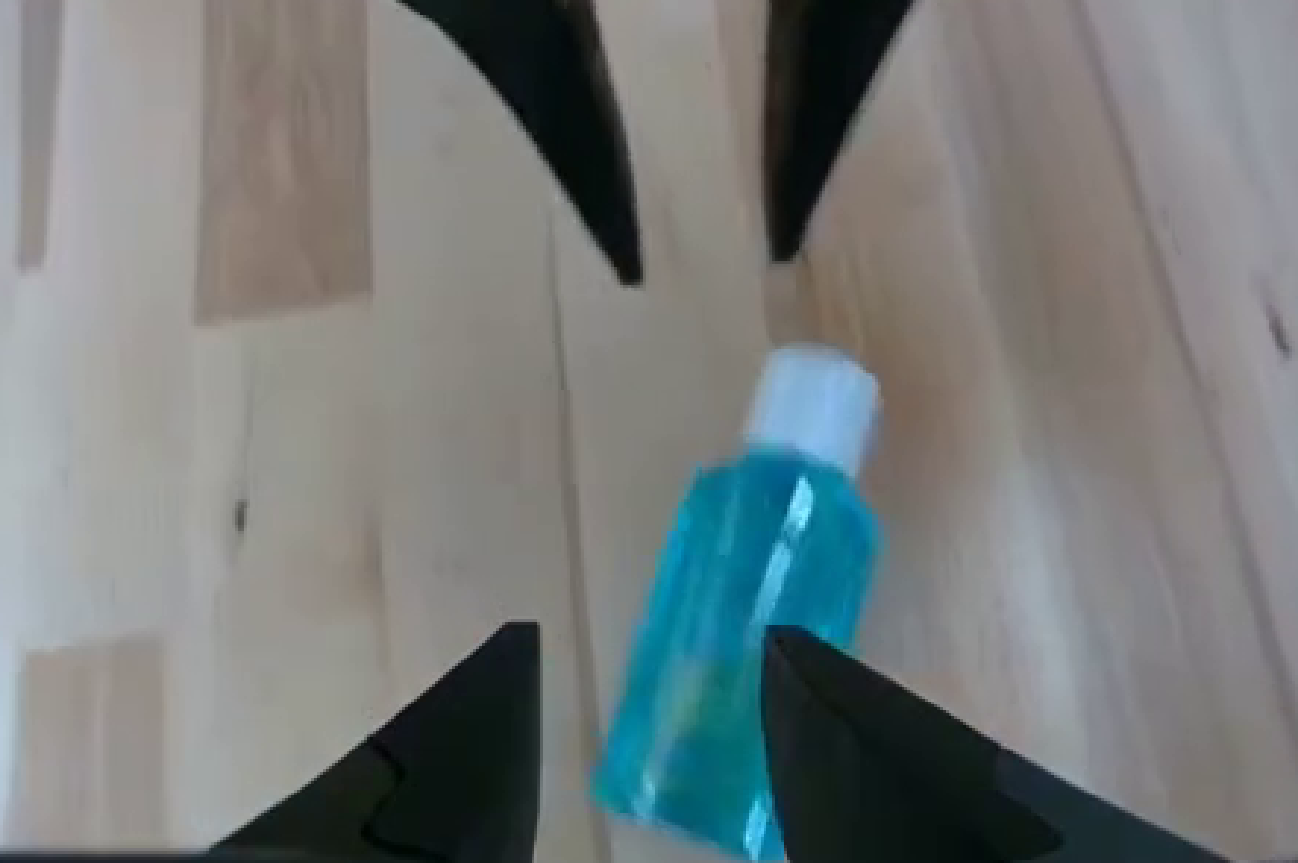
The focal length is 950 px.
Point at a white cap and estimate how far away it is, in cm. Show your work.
Pixel: (817, 391)
Edge pixels: (760, 386), (877, 424)
Span in pixels = √((877 − 760)² + (424 − 386)²) = 123 px
Actual span ≈ 2.4 cm
Distance = focal length × actual span / span in pixels = 950 × 2.4 / 123 = 18.5 cm
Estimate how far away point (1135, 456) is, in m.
0.177
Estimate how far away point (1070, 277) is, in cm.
18.8
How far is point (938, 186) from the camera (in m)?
0.199
